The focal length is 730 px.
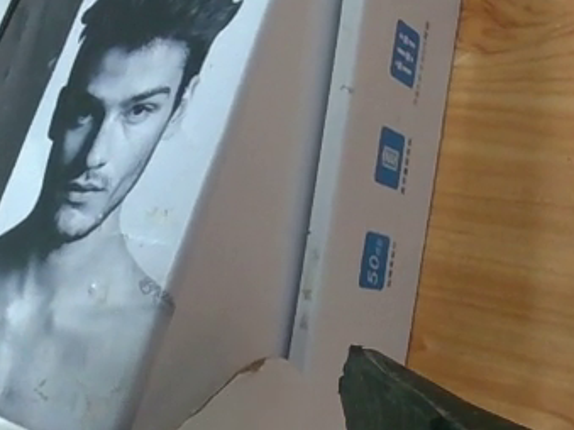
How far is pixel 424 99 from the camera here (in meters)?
0.23

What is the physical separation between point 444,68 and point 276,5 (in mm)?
79

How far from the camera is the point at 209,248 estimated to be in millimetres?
160

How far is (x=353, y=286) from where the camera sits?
20.0 cm

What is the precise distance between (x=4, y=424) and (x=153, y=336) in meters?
0.04

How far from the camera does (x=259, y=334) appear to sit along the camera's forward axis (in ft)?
0.57

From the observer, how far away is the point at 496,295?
0.732 ft

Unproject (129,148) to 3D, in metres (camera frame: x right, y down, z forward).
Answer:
(-0.039, -0.016, 0.177)

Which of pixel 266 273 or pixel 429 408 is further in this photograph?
pixel 266 273

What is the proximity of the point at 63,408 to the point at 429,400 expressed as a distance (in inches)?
3.16

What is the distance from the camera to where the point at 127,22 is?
19.9cm

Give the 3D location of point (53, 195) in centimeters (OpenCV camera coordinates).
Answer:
(-6.1, -0.5, 18.4)

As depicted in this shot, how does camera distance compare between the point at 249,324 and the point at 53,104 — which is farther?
the point at 53,104

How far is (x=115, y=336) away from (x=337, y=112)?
0.265 ft

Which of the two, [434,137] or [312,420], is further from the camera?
[434,137]

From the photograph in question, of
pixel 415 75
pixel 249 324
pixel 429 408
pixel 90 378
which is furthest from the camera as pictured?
pixel 415 75

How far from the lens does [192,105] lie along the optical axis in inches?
6.76

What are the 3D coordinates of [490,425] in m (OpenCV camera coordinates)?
(0.027, 0.029, 0.104)

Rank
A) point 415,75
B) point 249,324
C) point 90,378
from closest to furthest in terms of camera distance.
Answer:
point 90,378 < point 249,324 < point 415,75

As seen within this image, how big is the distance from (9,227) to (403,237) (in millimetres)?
114

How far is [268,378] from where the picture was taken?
0.17m

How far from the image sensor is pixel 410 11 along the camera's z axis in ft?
0.70

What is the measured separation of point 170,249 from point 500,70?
127 mm
